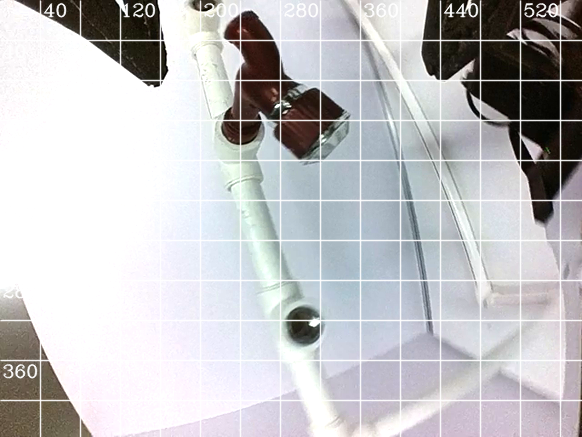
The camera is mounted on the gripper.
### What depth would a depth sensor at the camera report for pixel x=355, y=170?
69.2 cm.

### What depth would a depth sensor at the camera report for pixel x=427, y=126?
54.8 cm.

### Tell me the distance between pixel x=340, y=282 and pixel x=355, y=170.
25.5 cm.

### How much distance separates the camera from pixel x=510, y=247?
42.9 cm.

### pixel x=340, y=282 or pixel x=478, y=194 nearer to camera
Pixel x=478, y=194.

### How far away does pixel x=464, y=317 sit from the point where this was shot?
58.9 cm.

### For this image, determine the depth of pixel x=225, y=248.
62.6 cm.

